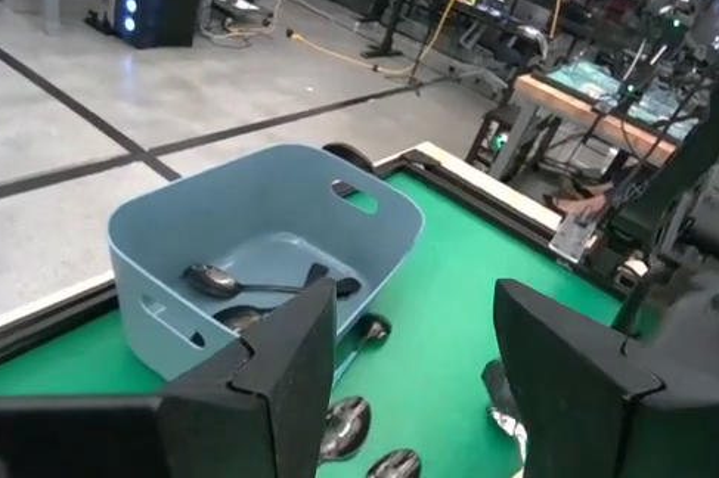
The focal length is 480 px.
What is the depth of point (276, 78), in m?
3.300
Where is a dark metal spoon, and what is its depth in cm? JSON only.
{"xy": [349, 412], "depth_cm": 38.8}
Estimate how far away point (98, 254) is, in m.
1.526
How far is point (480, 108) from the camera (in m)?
4.267
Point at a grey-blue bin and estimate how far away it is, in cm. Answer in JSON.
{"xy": [254, 217], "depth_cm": 53.2}
